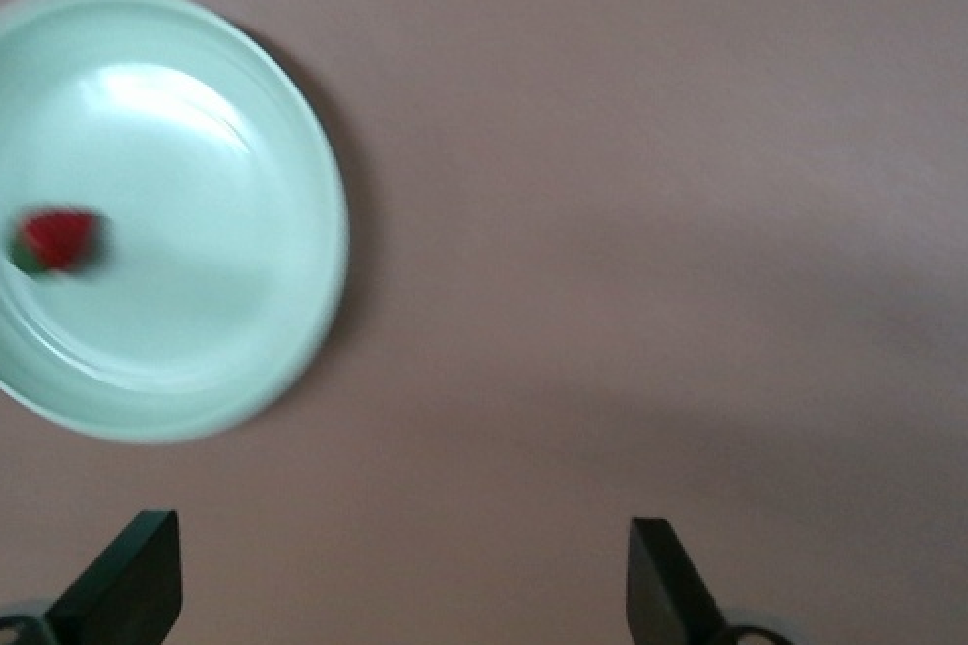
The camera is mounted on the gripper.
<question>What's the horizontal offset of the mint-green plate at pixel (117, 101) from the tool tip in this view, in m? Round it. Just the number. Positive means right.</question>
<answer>-0.14</answer>
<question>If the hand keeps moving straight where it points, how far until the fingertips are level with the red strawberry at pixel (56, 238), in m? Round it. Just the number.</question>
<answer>0.18</answer>
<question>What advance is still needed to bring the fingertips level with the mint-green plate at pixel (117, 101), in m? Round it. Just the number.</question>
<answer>0.19</answer>
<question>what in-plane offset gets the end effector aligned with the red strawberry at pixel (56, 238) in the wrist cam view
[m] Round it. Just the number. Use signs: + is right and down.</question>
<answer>(-0.17, -0.06)</answer>
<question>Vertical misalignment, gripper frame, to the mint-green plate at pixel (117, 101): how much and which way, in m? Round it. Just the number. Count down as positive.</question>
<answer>-0.12</answer>
